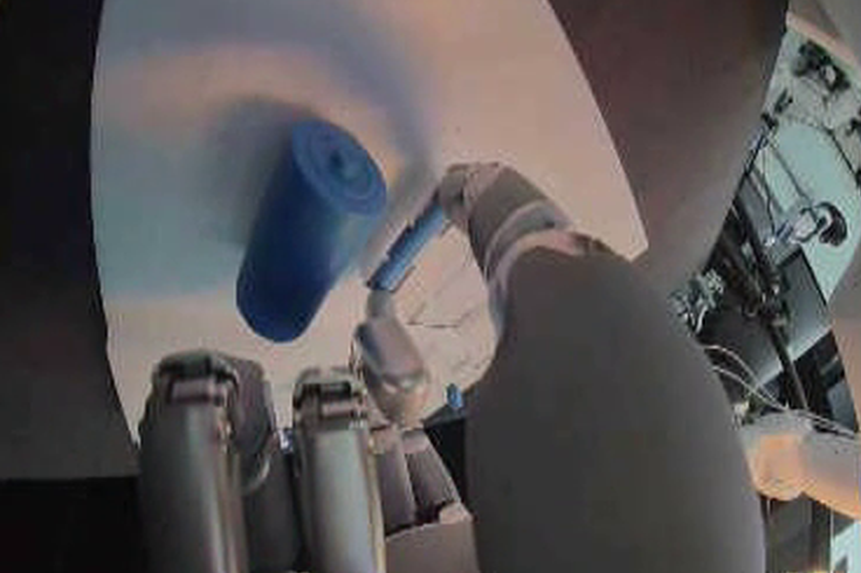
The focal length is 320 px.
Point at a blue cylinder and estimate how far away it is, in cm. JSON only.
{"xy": [305, 232], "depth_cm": 7.9}
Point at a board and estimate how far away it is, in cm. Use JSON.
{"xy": [270, 36], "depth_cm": 5.8}
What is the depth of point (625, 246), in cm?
27.7
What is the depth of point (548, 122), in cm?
12.7
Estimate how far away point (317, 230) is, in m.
0.080
